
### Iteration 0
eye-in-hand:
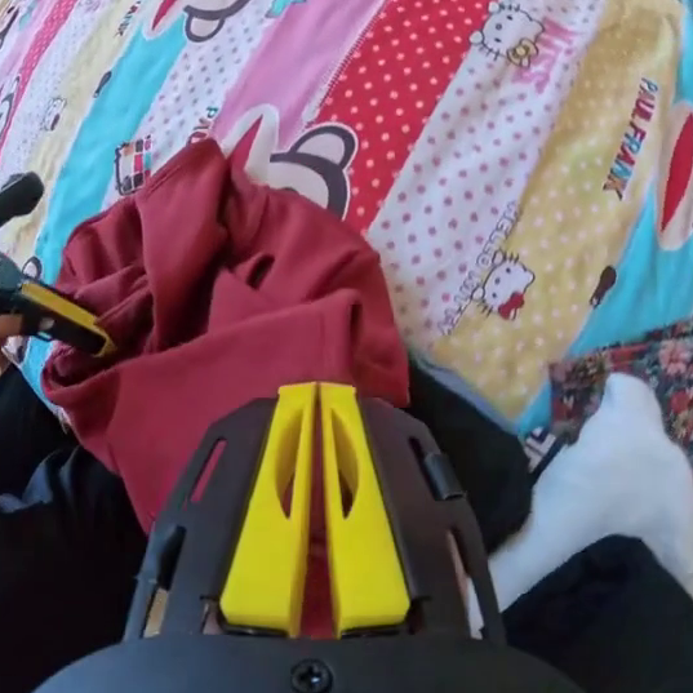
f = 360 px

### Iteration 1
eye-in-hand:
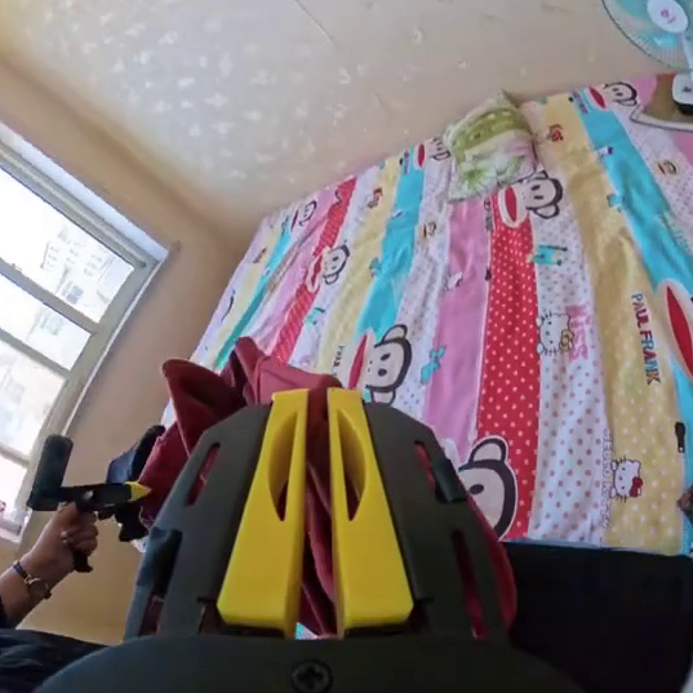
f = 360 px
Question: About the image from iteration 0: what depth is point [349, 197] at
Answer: about 32.7 cm

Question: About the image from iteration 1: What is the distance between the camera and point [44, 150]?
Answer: about 138.3 cm

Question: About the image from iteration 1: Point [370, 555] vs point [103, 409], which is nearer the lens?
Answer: point [370, 555]

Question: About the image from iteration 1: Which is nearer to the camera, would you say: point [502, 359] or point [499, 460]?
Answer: point [499, 460]

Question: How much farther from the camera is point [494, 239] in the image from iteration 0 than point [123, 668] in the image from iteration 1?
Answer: 27.0 cm

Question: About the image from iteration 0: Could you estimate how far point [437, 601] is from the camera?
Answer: about 5.6 cm

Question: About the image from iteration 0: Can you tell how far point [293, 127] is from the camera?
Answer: about 33.0 cm

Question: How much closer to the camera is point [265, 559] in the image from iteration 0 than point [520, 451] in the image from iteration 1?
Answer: 43.5 cm

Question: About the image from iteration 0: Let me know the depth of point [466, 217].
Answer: about 30.7 cm

